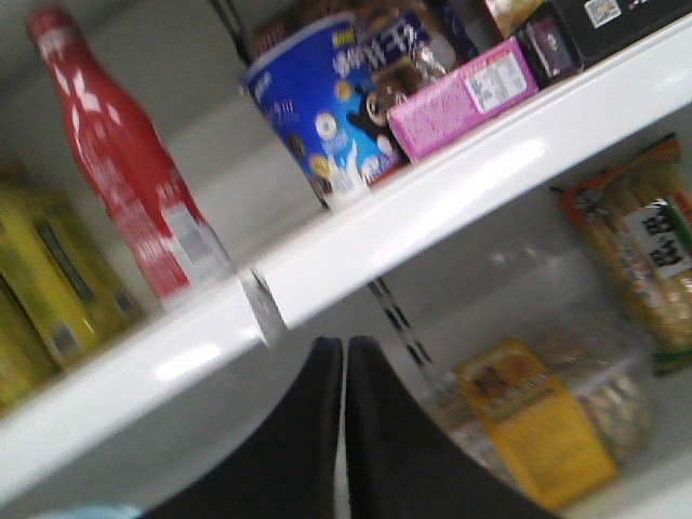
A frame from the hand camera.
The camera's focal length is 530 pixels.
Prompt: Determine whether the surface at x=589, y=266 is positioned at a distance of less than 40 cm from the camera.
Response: No

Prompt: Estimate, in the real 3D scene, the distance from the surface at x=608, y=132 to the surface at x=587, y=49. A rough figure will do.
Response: The real-world distance between the surface at x=608, y=132 and the surface at x=587, y=49 is approximately 6 cm.

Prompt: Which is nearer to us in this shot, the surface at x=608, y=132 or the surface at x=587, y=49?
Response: Depth-wise, of the surface at x=608, y=132 and the surface at x=587, y=49, the nearer is the surface at x=608, y=132.

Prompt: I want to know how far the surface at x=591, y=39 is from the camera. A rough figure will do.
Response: The surface at x=591, y=39 is at a depth of 26 cm.

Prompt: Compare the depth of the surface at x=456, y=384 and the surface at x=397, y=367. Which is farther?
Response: Of the surface at x=456, y=384 and the surface at x=397, y=367, the one sitting further away is the surface at x=397, y=367.

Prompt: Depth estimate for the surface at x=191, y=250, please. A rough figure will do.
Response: The depth at the surface at x=191, y=250 is 33 cm.

